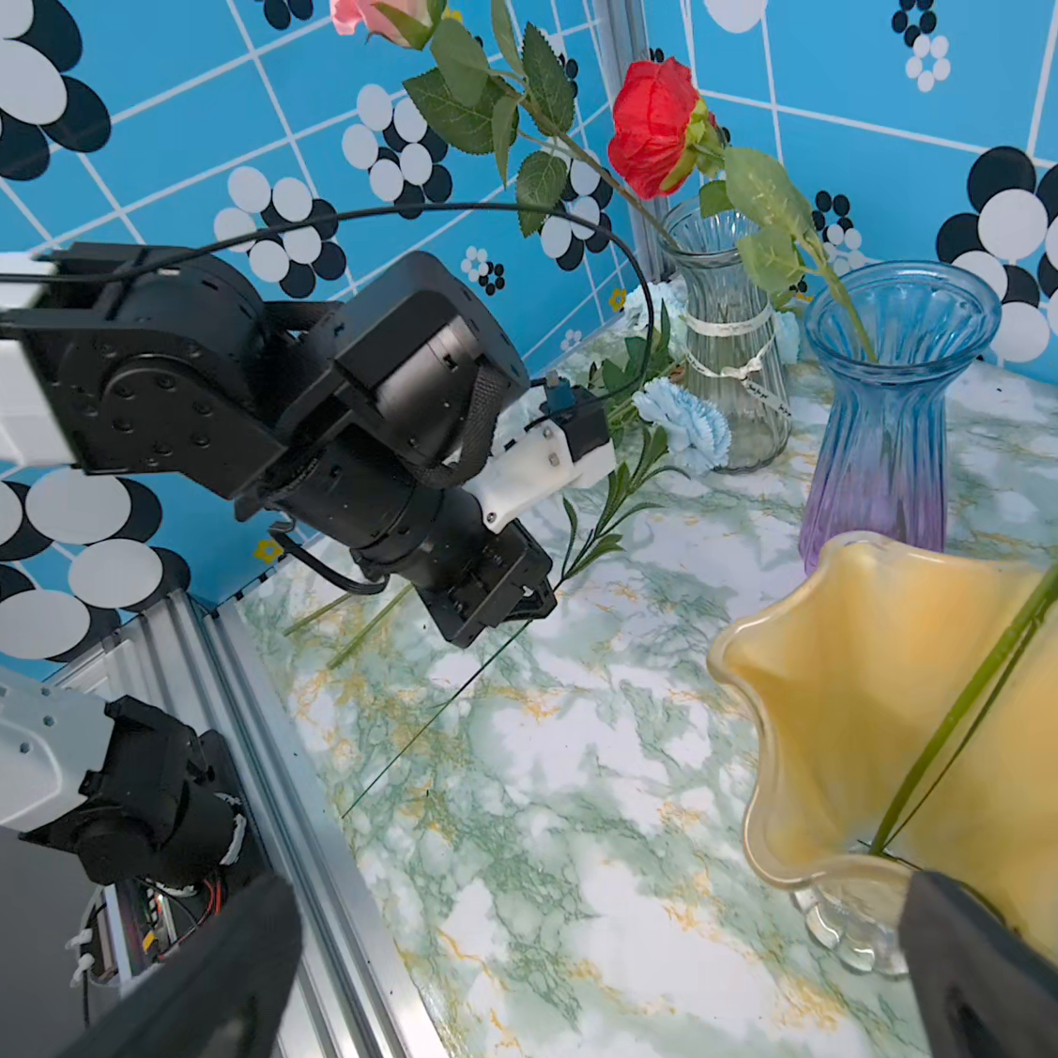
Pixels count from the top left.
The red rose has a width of 5.5 centimeters.
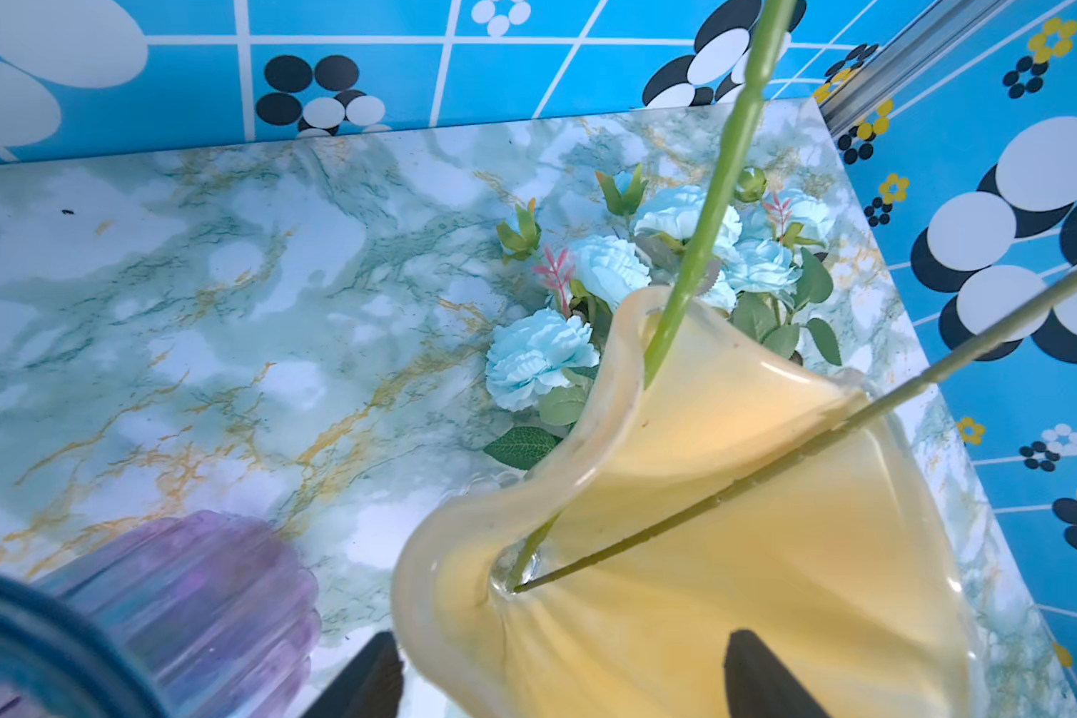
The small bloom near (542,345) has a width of 4.5 centimeters.
